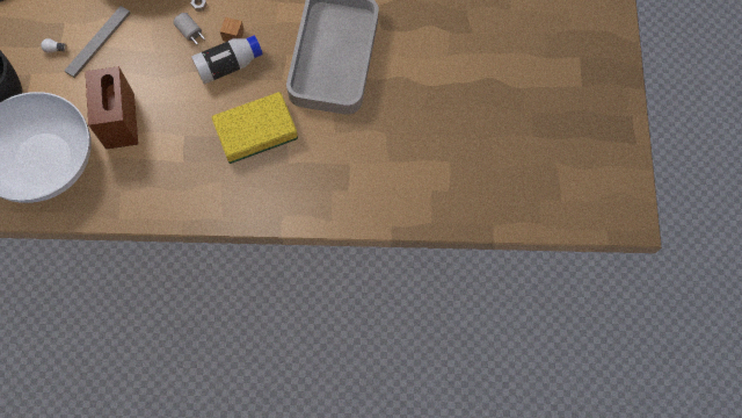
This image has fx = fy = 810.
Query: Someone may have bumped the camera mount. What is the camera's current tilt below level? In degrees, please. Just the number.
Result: 71
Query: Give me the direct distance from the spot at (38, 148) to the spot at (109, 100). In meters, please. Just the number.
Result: 0.13
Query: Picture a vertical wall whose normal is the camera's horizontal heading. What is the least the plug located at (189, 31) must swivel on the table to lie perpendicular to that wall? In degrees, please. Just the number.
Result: 43
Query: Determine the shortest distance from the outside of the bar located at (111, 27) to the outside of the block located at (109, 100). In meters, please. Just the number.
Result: 0.05
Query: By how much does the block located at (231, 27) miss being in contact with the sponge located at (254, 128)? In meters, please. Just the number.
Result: 0.11
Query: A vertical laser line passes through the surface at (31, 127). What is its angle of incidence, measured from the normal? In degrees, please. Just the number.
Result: 31
